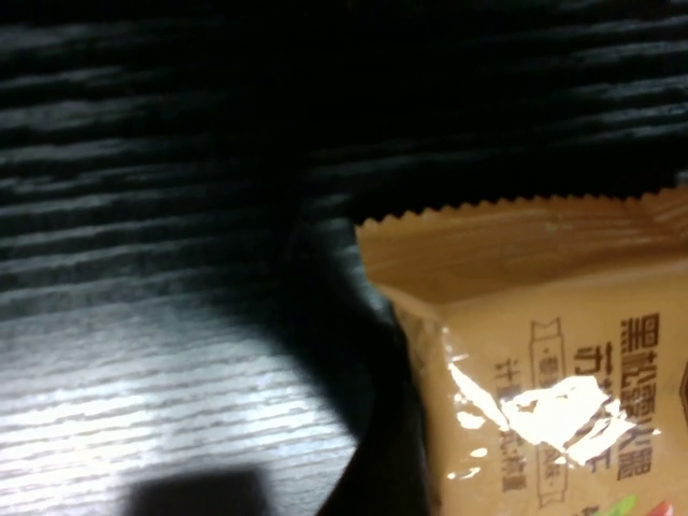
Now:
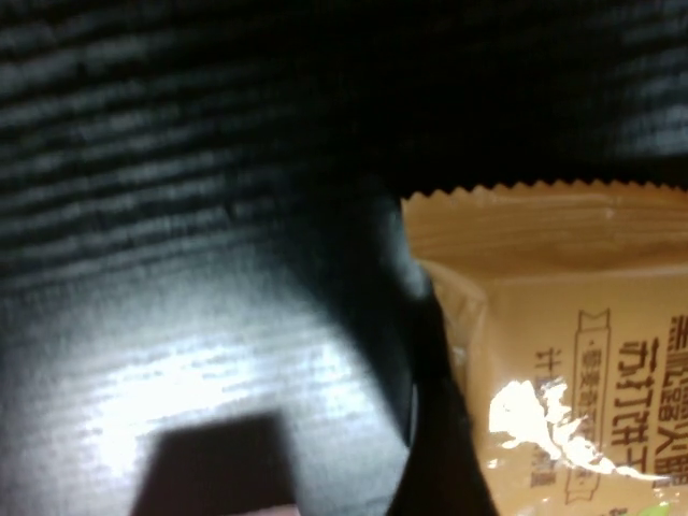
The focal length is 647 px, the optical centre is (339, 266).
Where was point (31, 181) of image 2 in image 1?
[62, 220]
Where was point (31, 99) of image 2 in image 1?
[77, 141]
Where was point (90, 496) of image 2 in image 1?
out of view
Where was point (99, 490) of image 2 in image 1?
out of view
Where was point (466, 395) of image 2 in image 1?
on the gripper
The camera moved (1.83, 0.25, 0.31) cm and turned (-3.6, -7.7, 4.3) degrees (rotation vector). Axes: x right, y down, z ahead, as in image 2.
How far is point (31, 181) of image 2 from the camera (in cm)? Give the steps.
Match in image 1: (62, 220)
Lens distortion: small
With the camera's turn undone = (62, 220) rotated by (3.6, 7.7, -4.3) degrees = (155, 199)
Parallax in x = 155 - 31 = 124 px
Pixels from centre = 155 - 339 = -184 px
Depth = (focal length * move right - pixels from centre * move ahead) / parallax = (647 * 1.83 - (-184) * 0.31) / 124 = (1184.01 - (-57.04)) / 124 = 1241.05 / 124 = 10.0 cm
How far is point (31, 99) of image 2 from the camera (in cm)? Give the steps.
Match in image 1: (77, 141)
Lens distortion: small
With the camera's turn undone = (77, 141) rotated by (3.6, 7.7, -4.3) degrees = (161, 121)
Parallax in x = 161 - 31 = 130 px
Pixels from centre = 161 - 339 = -178 px
Depth = (focal length * move right - pixels from centre * move ahead) / parallax = (647 * 1.83 - (-178) * 0.31) / 130 = (1184.01 - (-55.18)) / 130 = 1239.19 / 130 = 9.5 cm
